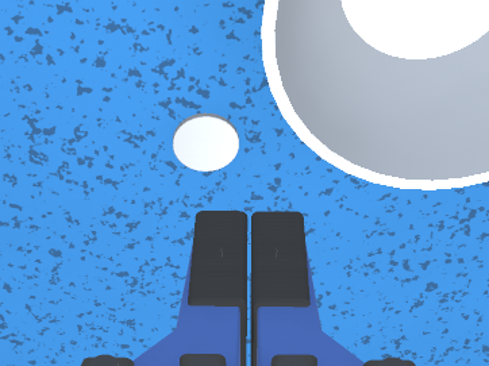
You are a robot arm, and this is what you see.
Looking down the gripper's axis, the fingertips are behind the coin by 0.08m.
The bowl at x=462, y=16 is positioned to the gripper's right.
Measured left/right from the fingertips, point x=96, y=245 sits 0.05m to the left.
Measured against the claw, the coin lies left.
The approach-axis offset between the TCP and the bowl is 0.08m.
The z-distance from the camera to point x=96, y=245 is 0.26m.
